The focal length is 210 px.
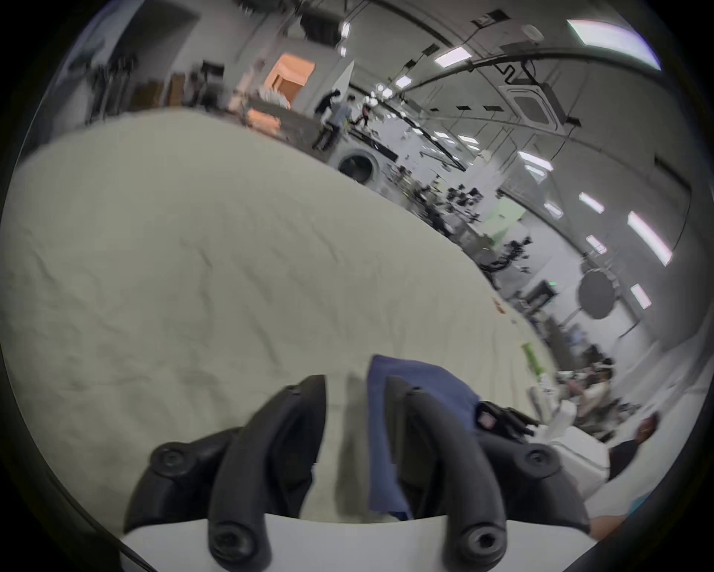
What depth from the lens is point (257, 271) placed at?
0.708 ft

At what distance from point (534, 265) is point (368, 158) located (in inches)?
173.68

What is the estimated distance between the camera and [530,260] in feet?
12.409

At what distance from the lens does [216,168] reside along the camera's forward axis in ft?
1.023

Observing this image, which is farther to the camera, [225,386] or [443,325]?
[443,325]

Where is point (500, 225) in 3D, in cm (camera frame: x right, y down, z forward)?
(380.1, -161.4, 464.3)

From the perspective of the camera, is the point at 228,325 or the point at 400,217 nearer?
the point at 228,325

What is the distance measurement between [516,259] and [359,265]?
4855 mm

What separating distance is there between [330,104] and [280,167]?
17.581 feet

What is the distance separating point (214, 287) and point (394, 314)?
0.802 feet

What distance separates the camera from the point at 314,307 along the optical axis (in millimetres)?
232

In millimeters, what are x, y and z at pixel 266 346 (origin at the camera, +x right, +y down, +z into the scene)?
(-78, 51, 166)

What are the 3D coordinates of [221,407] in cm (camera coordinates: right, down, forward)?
(-9.4, 8.3, 11.0)

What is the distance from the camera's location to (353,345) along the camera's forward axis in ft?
0.744

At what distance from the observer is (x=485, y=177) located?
5.770 m

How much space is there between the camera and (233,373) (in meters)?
0.132

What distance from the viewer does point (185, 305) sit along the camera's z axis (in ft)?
0.455

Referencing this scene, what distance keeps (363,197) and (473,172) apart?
7430 millimetres

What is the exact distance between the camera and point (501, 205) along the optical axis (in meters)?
4.819

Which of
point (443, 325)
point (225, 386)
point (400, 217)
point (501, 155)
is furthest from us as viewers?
point (501, 155)

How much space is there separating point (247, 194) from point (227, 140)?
0.391 metres

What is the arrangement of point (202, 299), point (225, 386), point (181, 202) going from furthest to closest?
point (181, 202) → point (202, 299) → point (225, 386)

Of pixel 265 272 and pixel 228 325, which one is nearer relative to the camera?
pixel 228 325
